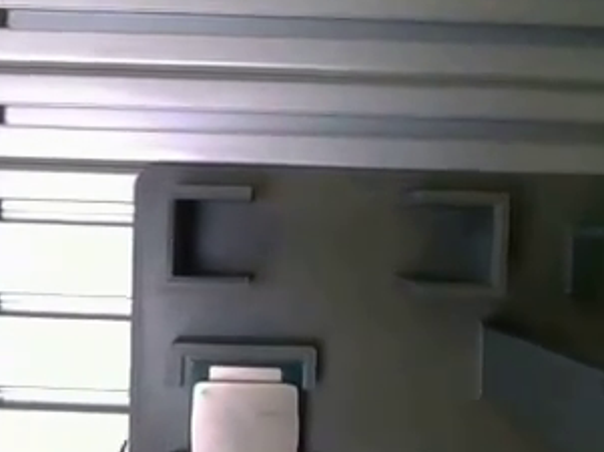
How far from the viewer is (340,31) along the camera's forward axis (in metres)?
0.334

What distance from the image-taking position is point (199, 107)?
330 millimetres

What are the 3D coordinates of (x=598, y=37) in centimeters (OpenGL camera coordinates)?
(12.2, 7.8, -34.1)

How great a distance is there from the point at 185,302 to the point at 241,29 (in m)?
0.115

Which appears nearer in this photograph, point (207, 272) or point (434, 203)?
point (434, 203)

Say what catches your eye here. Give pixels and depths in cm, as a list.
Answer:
- cpu (243, 430): 31.0 cm

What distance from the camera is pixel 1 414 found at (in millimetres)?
324

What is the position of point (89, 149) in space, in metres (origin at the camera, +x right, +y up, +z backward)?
(-0.089, 0.032, -0.325)

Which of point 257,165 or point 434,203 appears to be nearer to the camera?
point 434,203

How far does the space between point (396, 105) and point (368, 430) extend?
13.5cm

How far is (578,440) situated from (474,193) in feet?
0.325

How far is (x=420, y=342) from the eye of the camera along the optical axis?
330 mm

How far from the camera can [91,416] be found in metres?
0.327

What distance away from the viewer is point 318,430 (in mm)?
327

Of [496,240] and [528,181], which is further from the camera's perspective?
[528,181]

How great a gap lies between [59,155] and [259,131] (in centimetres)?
8.4

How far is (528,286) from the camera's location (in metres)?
0.334

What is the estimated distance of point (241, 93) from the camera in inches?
13.00
